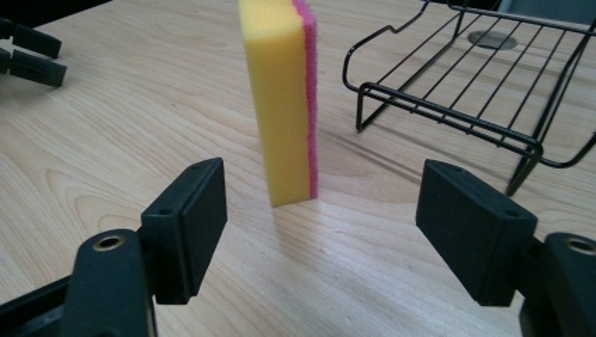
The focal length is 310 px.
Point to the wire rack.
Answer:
(456, 106)

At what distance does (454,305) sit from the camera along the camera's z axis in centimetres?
14.6

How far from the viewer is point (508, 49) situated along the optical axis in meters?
0.317

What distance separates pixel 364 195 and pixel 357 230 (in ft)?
0.088

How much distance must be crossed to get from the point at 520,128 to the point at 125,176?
0.972 feet

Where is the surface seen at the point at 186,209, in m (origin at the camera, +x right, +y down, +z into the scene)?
(-0.026, 0.010, 0.070)

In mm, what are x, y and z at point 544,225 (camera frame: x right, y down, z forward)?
(141, 33, 172)

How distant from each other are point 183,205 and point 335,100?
8.57 inches

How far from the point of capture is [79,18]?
0.453m

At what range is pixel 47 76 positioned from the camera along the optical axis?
298 millimetres

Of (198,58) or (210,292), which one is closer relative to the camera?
(210,292)

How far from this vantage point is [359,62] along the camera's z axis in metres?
0.314

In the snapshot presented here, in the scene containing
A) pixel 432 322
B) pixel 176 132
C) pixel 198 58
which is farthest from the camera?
pixel 198 58

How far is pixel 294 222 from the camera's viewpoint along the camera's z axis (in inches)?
7.25

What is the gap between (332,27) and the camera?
37.8cm

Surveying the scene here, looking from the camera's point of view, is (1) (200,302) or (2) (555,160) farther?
(2) (555,160)

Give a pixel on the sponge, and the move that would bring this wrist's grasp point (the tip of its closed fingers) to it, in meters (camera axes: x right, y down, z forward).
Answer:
(281, 98), offset (-0.016, -0.038, 0.025)

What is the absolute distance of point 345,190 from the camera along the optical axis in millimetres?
199

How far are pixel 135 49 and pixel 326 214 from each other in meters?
0.328
